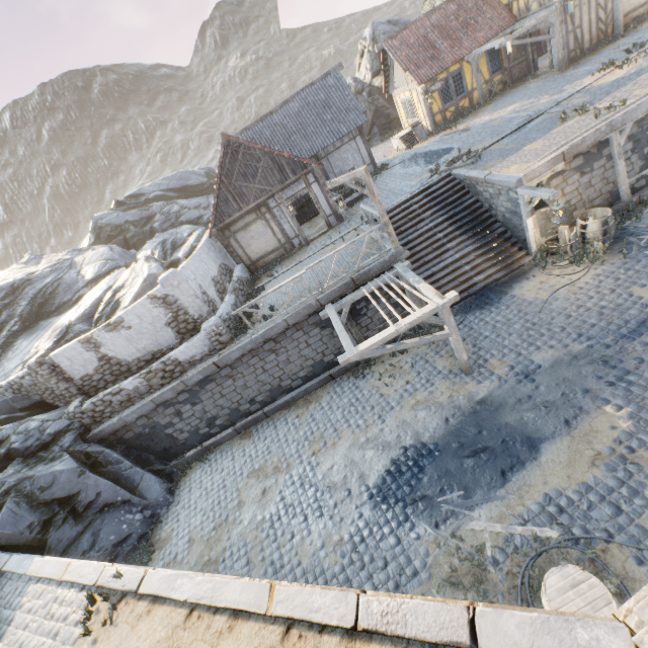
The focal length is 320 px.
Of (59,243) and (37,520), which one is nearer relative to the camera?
(37,520)

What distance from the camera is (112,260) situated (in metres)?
22.6

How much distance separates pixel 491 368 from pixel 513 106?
15.5 metres

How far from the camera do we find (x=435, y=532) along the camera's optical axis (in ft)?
24.5

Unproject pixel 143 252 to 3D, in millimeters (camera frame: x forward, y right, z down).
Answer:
(25250, -14085, -5563)

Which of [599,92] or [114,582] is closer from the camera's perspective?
[114,582]

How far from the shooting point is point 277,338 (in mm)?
12375

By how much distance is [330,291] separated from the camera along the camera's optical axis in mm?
11703

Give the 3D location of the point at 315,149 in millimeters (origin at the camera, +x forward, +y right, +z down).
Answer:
(19016, -505, -10251)

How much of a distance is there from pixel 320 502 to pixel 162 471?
763cm

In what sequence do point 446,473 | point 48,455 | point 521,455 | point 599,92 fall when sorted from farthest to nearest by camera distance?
point 599,92, point 48,455, point 446,473, point 521,455

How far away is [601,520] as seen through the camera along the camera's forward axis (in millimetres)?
6277

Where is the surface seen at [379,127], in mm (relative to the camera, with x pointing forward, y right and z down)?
(27781, 4731, -16886)

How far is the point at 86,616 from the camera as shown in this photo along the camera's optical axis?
246 inches

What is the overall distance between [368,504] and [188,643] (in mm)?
4912

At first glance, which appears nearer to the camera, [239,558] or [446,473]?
[446,473]

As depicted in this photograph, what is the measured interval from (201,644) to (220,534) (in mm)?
5802

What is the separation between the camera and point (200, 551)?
10203mm

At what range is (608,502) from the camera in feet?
21.1

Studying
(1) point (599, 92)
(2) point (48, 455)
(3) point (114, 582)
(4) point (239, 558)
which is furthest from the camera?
(1) point (599, 92)

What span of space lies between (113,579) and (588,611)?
27.8 feet

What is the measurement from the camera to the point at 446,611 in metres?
3.82

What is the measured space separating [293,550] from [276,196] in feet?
42.1
